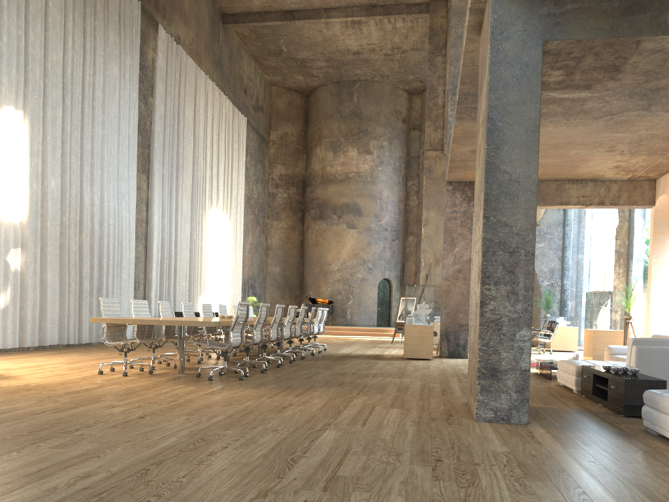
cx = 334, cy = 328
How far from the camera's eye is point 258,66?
25018mm

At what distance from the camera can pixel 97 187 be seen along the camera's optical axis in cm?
1314

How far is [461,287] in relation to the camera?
12.5 m

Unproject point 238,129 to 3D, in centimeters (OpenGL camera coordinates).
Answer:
(-372, 776, -2234)

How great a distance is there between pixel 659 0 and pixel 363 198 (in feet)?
71.9

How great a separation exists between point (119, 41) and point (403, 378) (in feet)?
36.6

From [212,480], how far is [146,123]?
14.7m

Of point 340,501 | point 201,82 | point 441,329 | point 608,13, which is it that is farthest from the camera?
point 201,82

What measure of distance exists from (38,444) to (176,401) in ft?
6.42

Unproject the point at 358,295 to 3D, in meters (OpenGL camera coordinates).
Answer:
(1.13, 1.54, -26.45)

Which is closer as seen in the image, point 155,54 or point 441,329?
point 441,329

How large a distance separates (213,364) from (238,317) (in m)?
2.40

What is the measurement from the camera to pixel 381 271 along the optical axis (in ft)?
87.6

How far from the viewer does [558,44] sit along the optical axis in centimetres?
490

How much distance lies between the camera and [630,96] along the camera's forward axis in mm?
7494

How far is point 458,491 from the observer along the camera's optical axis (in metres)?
2.99

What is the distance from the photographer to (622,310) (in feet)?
182

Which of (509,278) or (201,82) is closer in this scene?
(509,278)

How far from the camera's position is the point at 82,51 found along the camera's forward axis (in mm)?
12293

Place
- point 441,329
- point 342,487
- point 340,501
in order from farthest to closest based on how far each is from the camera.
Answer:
point 441,329, point 342,487, point 340,501

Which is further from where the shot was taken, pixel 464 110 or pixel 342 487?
pixel 464 110

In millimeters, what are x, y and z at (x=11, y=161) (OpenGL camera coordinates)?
(-5826, 3020, -10354)

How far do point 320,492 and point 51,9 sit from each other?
12.3 metres
